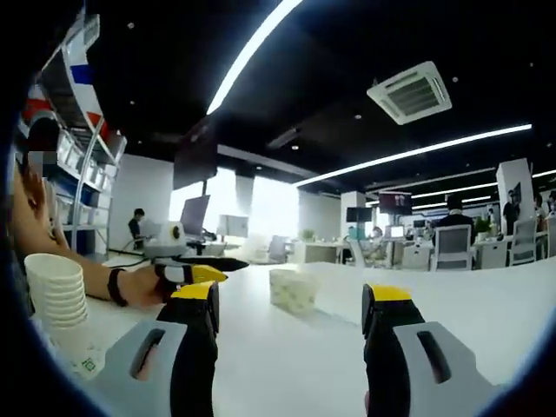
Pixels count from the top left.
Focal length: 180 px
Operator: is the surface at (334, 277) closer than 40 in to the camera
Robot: yes
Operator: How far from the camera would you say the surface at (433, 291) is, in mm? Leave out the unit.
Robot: 374
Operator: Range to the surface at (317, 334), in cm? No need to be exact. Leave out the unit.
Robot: 25
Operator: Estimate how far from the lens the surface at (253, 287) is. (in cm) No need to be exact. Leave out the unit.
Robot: 48
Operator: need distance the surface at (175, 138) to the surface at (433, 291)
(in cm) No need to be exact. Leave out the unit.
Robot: 424
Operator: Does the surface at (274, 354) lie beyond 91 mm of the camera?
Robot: yes
